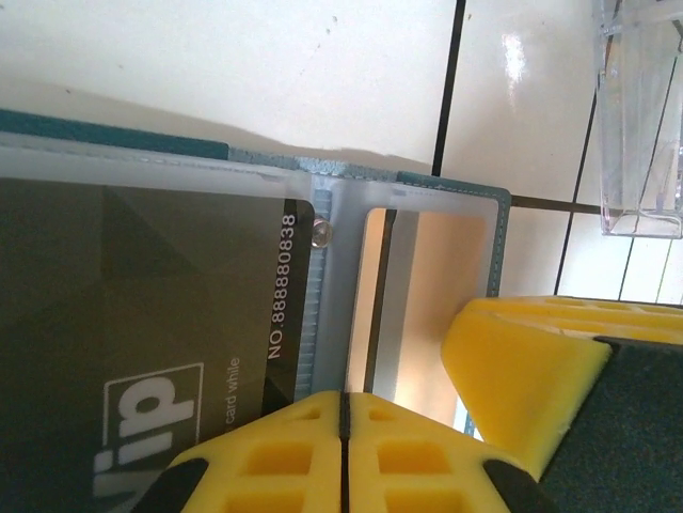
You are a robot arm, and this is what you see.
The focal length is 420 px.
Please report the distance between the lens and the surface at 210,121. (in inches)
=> 2.9 inches
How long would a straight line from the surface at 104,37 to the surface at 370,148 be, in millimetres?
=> 57 millimetres
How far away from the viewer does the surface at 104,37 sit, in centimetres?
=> 6.1 centimetres
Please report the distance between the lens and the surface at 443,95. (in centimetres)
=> 11.1 centimetres
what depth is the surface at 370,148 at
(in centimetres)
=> 9.9 centimetres
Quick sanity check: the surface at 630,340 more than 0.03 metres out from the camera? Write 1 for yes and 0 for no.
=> 1
